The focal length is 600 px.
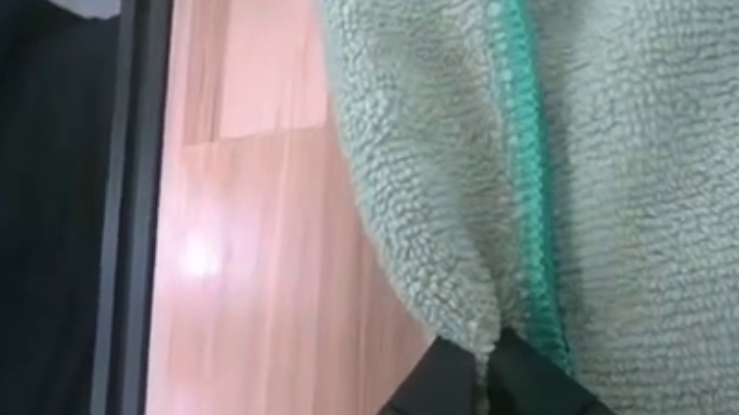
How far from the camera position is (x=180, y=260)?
0.527 feet

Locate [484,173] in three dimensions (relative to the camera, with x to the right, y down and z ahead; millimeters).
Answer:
(23, -7, 118)

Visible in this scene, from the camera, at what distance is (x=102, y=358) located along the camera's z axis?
170 mm

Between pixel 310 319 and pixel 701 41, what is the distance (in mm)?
97

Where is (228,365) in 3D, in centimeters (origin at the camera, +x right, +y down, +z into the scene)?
(-3.4, 3.9, 14.7)

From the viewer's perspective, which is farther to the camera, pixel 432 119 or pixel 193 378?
pixel 193 378

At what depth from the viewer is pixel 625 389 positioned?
0.103m

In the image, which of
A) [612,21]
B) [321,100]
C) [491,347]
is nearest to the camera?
[491,347]

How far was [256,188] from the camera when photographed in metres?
0.151

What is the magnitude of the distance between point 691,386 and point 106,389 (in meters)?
0.147

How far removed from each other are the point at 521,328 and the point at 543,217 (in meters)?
0.021

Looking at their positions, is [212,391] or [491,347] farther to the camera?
[212,391]

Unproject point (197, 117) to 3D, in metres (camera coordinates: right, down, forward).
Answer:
(-0.046, -0.024, 0.165)

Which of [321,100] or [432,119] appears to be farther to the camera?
[321,100]

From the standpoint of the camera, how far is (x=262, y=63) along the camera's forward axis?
0.156 meters

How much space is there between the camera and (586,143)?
0.370 feet

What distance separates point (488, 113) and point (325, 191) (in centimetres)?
4.2

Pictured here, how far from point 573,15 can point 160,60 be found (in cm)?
11.5

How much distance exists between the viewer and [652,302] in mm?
103

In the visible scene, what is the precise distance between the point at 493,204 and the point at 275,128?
6.2cm

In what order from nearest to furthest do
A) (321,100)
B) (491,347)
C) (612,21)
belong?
(491,347), (612,21), (321,100)

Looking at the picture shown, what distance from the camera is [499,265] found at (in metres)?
0.113

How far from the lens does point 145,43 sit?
0.593ft
